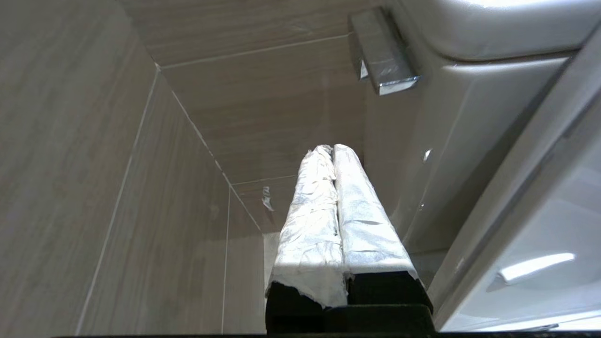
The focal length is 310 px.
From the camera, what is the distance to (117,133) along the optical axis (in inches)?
13.01

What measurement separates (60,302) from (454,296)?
0.329 meters

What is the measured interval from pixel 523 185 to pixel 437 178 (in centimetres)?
5.8

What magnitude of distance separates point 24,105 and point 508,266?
376mm

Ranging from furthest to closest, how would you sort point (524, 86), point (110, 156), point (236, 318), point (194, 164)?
1. point (236, 318)
2. point (194, 164)
3. point (110, 156)
4. point (524, 86)

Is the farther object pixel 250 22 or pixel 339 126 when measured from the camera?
pixel 339 126

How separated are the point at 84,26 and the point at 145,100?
107 mm

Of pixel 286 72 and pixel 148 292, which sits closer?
pixel 148 292

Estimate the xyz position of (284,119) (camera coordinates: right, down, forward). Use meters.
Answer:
(-0.028, -0.092, 0.524)

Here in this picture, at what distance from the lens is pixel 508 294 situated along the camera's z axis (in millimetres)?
251

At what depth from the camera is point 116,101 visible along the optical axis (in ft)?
1.088

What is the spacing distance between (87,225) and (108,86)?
14.6cm

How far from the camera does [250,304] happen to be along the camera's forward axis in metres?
0.709

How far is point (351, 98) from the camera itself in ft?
1.631

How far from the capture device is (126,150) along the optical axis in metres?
0.345

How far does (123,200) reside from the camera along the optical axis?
33.7 cm

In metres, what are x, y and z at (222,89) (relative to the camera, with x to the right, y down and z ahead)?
(-0.120, -0.128, 0.463)

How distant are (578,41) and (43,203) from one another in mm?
360

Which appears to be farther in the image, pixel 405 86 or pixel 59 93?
pixel 59 93

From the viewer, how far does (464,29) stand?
14.1 cm

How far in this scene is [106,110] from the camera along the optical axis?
1.036ft

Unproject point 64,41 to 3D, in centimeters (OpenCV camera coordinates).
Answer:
(-21.0, -11.8, 26.9)

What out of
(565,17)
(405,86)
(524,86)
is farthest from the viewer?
(405,86)
